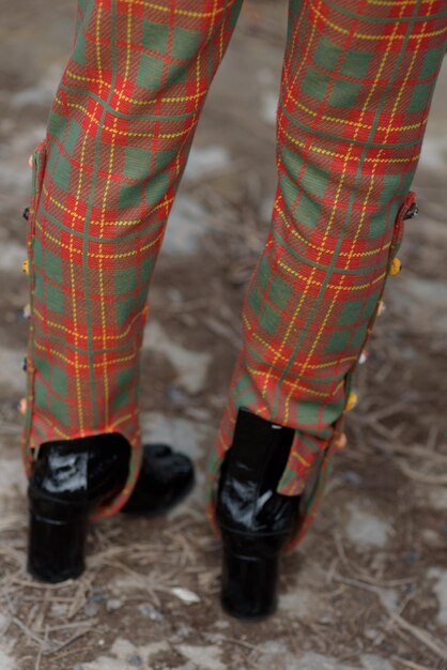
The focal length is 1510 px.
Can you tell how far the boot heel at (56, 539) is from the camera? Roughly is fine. 5 feet
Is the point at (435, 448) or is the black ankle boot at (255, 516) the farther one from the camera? the point at (435, 448)
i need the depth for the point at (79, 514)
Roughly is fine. 5 feet
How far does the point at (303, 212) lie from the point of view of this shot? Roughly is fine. 4 feet
